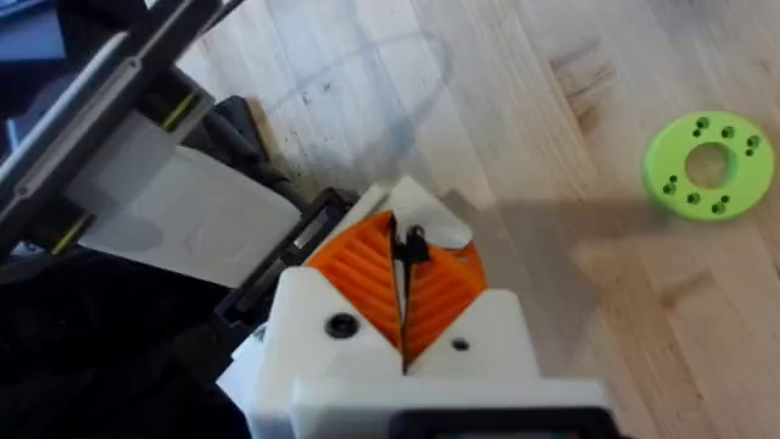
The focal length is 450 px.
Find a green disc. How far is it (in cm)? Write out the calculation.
Pixel: (719, 128)
Opposite edges: (708, 112), (708, 220)
Span in pixels = 220 - 112 = 108 px
Actual span ≈ 8.5 cm
Distance from the camera = focal length · actual span / span in pixels = 450 · 8.5 / 108 = 35.4 cm
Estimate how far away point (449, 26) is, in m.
0.42
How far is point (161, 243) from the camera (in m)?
0.21
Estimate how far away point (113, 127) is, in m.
0.16
